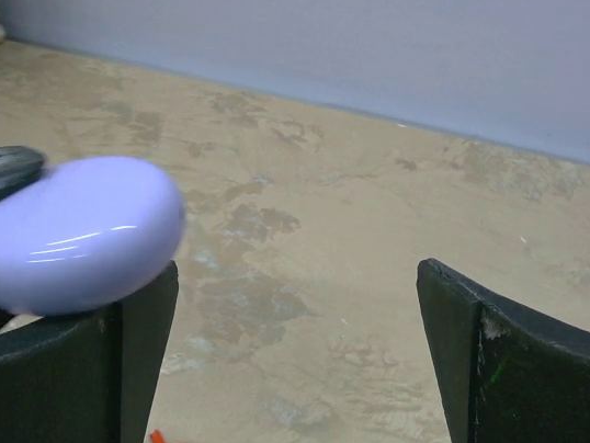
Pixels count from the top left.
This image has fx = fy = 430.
Question: How far from the camera would you say the surface at (223, 18) is (inches)? Format: JSON
Answer: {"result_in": 18.8}

Question: I need to know: is the surface at (384, 208) over 10 in from the camera? Format: JSON
Answer: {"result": true}

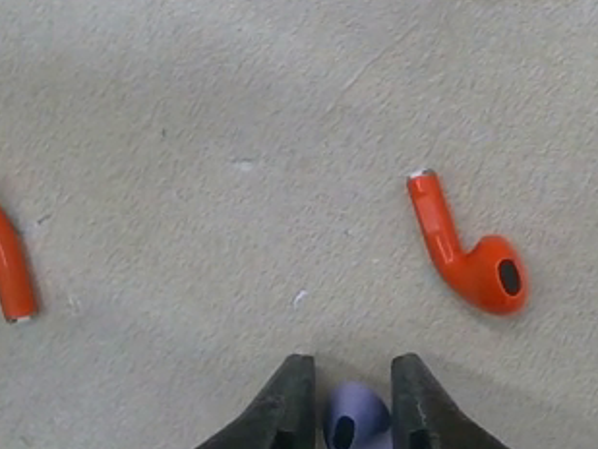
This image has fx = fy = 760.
Question: How far from the camera would you say the surface at (579, 244) is (inches)? Format: JSON
Answer: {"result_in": 5.8}

Question: I need to know: is the surface at (490, 351) over 4 in from the camera? Format: JSON
Answer: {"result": true}

